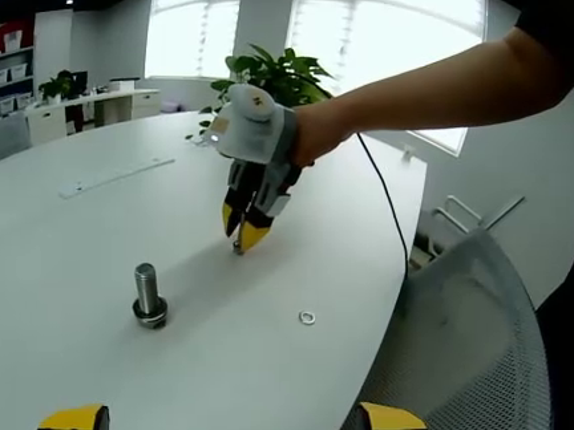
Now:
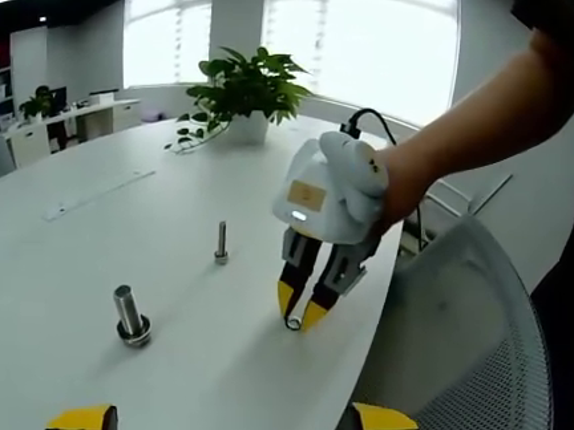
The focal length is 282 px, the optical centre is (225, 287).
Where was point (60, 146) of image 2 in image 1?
[76, 129]
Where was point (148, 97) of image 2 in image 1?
[167, 88]
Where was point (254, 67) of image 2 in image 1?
[280, 67]
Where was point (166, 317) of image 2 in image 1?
[183, 301]
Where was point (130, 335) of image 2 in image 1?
[146, 314]
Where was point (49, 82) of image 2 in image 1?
[71, 66]
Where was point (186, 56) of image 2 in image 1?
[210, 51]
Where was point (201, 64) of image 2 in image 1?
[227, 59]
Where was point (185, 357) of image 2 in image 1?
[199, 341]
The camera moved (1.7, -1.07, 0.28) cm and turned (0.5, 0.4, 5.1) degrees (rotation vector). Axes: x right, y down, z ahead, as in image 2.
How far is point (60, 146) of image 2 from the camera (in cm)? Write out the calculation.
Same point in image 1: (76, 129)
Lens distortion: too large to triangulate
Depth ≈ 249.0 cm
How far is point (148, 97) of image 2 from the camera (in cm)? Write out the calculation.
Same point in image 1: (167, 88)
Lens distortion: too large to triangulate
Depth ≈ 302.7 cm
